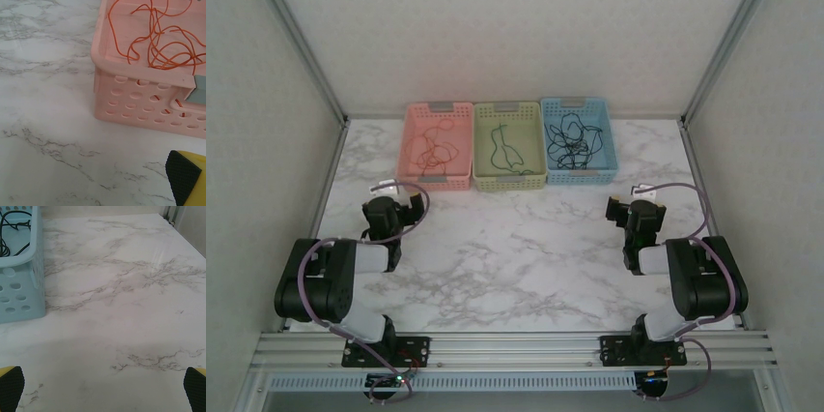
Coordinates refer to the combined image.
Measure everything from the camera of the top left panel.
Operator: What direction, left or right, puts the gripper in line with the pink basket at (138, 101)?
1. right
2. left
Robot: 1. right
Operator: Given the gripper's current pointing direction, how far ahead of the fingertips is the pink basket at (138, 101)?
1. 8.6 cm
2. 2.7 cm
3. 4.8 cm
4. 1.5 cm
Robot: 3. 4.8 cm
